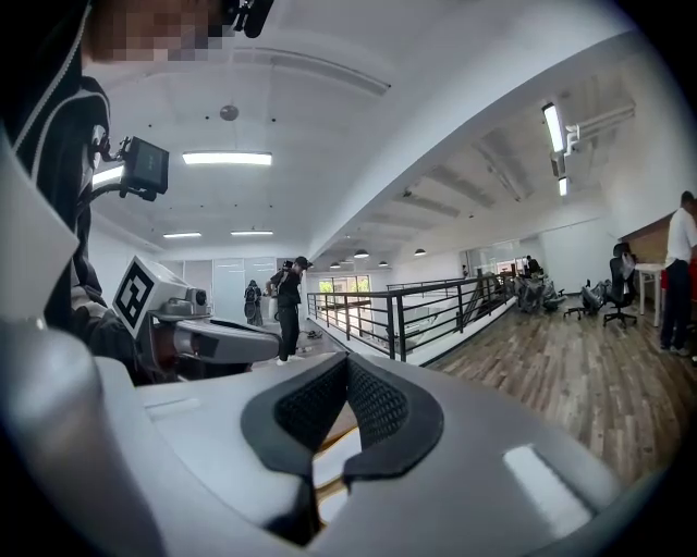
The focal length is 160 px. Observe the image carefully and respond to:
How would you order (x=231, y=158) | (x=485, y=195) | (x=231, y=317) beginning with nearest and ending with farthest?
(x=231, y=158), (x=485, y=195), (x=231, y=317)

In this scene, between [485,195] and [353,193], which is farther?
[485,195]

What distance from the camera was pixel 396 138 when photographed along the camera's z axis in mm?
1450

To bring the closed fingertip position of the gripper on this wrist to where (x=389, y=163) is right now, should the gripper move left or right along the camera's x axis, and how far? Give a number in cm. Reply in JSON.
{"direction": "right", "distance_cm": 45.1}

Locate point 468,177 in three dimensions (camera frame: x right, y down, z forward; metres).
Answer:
(2.945, -2.314, 3.179)

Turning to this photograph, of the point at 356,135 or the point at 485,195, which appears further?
the point at 485,195

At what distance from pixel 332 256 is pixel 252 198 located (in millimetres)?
3650

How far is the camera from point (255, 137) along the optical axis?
2.038 meters

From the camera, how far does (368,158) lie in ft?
6.547

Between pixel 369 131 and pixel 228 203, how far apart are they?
419.9 cm

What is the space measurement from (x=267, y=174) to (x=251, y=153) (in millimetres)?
1660

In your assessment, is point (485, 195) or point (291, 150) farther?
point (485, 195)

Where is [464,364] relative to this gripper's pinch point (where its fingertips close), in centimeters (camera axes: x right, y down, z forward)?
(140.7, 108.1, 148.6)

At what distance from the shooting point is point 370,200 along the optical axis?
6.410 feet

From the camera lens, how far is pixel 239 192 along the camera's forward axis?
3.437 meters

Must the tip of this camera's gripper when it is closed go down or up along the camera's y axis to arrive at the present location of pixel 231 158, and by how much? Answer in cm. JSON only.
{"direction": "up", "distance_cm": 149.5}

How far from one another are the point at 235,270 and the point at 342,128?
515.2 centimetres

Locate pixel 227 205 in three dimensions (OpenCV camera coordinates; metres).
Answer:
(-3.477, -1.907, 3.861)

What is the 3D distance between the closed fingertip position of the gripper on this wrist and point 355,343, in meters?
2.833

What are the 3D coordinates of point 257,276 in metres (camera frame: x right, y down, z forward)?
(-3.097, 0.172, 5.137)

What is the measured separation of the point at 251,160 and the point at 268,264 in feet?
13.464

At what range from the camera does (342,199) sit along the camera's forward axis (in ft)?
9.318

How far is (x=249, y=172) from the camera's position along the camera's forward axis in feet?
9.372

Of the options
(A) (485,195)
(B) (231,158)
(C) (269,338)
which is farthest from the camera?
(A) (485,195)

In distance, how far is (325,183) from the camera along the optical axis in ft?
11.729

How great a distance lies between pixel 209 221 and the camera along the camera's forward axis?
14.546 feet

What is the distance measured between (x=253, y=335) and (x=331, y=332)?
142.88 inches
